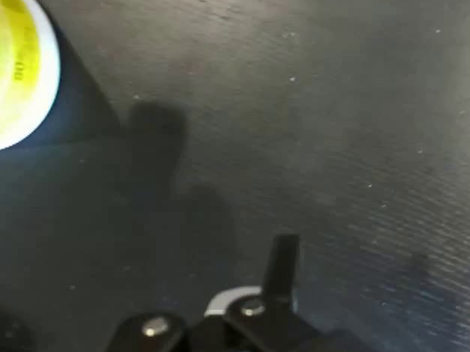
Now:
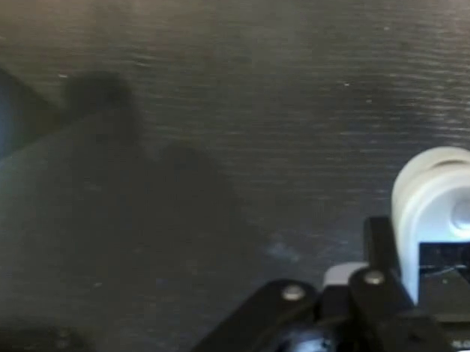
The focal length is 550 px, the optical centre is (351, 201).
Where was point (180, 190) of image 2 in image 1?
[190, 226]
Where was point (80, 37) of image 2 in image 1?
[166, 72]
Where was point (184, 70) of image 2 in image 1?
[239, 127]
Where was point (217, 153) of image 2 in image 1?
[237, 205]
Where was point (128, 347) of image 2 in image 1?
out of view
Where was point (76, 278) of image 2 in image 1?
[58, 275]
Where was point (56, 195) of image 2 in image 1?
[79, 193]
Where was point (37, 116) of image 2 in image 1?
[99, 121]
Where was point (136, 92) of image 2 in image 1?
[191, 131]
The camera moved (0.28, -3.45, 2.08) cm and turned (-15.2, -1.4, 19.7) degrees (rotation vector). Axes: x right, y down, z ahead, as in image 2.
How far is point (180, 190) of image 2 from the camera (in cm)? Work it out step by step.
Match in image 1: (190, 226)
Lens distortion: small
With the camera's turn undone = (190, 226) rotated by (15.2, 1.4, -19.7) degrees = (196, 133)
Shift in y = 133 - 190 = -57 px
Pixels from centre = 133 - 201 = -68 px
Depth = (focal length * move down - pixels from centre * move ahead) / shift = (550 * (-3.45) - (-68) * 2.08) / (-57) = (-1897.5 - (-141.44)) / (-57) = -1756.06 / (-57) = 30.8 cm
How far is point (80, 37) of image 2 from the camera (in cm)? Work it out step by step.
Match in image 1: (166, 72)
Lens distortion: small
With the camera's turn undone = (166, 72) rotated by (15.2, 1.4, -19.7) degrees = (104, -14)
Shift in y = -14 - 37 = -51 px
Pixels from centre = -14 - 201 = -215 px
Depth = (focal length * move down - pixels from centre * move ahead) / shift = (550 * (-3.45) - (-215) * 2.08) / (-51) = (-1897.5 - (-447.2)) / (-51) = -1450.3 / (-51) = 28.4 cm
